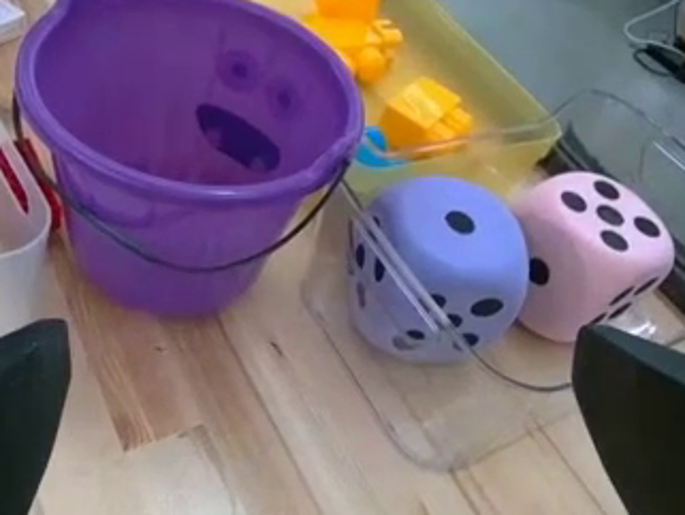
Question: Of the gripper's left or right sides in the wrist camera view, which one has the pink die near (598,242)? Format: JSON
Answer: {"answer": "right"}

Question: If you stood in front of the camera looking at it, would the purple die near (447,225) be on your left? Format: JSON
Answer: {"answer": "yes"}

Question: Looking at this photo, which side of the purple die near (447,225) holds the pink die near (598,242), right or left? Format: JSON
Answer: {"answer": "right"}

